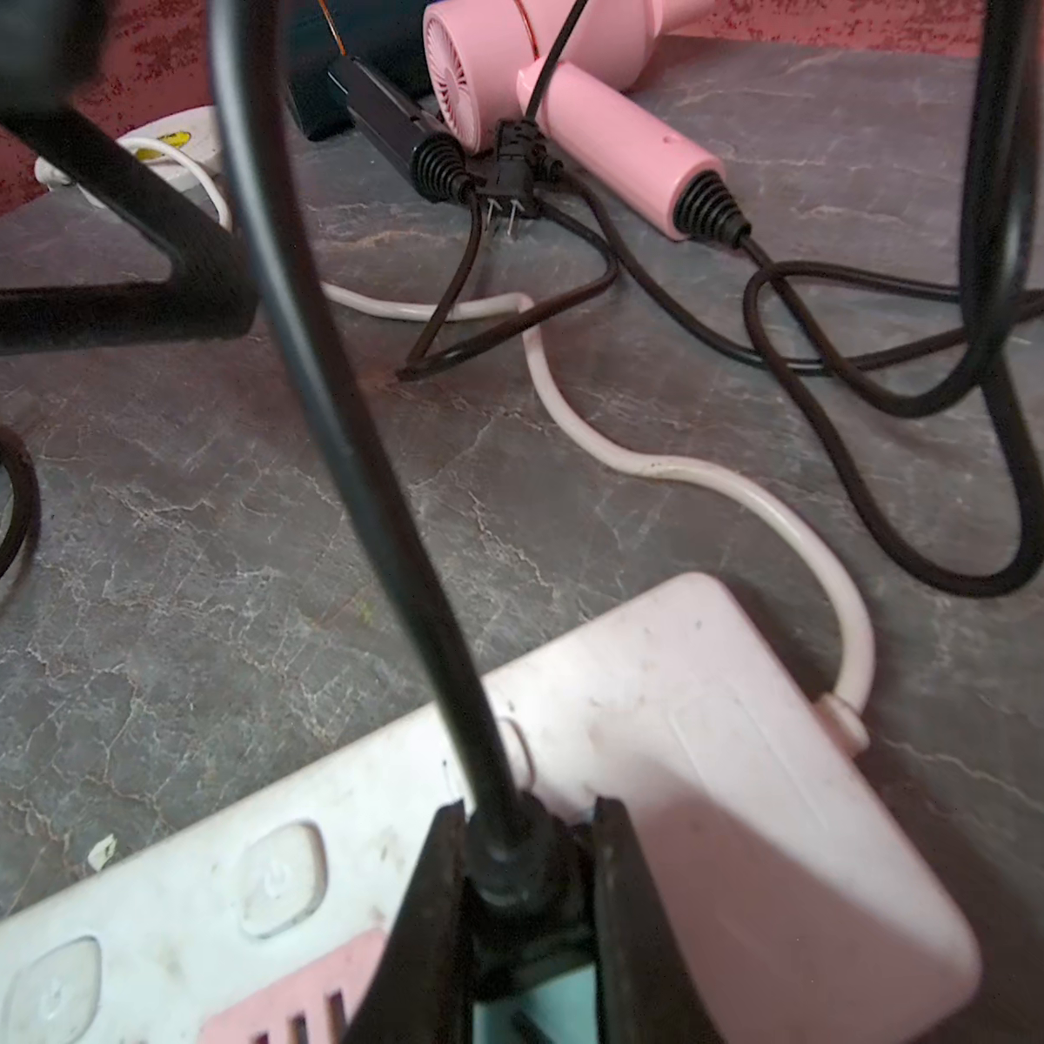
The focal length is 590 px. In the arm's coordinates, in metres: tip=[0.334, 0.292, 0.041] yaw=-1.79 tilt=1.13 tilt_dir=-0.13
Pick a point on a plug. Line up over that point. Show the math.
Plug: at (512, 855)
Where the gripper would land: (542, 845)
Error right in the image ≈ 0.001 m
Error up in the image ≈ -0.005 m
Image right, in the arm's axes = (cos(yaw), sin(yaw)) = (cos(-1.79), sin(-1.79)) = (-0.217, -0.976)
Image up, in the arm's axes = (-sin(yaw), cos(yaw)) = (0.976, -0.217)
Move = error right × image right + error up × image up = 0.001 × (-0.217, -0.976) + (-0.005) × (0.976, -0.217) = (-0.005, 0.000) m
Target = tip + move = (0.334, 0.292) + (-0.005, 0.000) = (0.329, 0.292) m
Distance to move = √((-0.005)² + 0.000²) = 0.005 m
Lined up before moving (within 0.02 m)? 0.005 < 0.02, so yes
